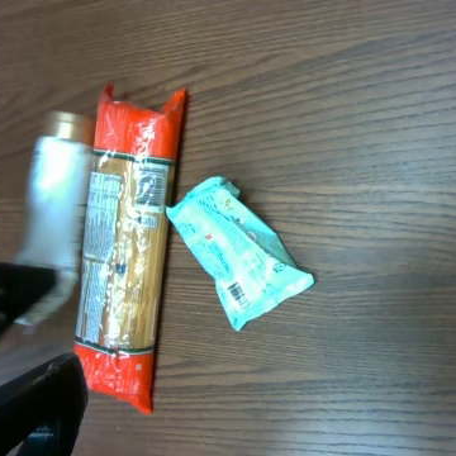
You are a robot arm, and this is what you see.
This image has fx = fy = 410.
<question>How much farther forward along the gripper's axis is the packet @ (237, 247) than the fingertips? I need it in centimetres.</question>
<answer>Approximately 24.3 centimetres.</answer>
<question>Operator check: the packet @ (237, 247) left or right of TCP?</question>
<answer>Left.</answer>
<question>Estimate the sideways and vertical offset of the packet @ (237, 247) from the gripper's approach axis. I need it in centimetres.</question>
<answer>Left: 4.1 centimetres, then down: 9.3 centimetres.</answer>
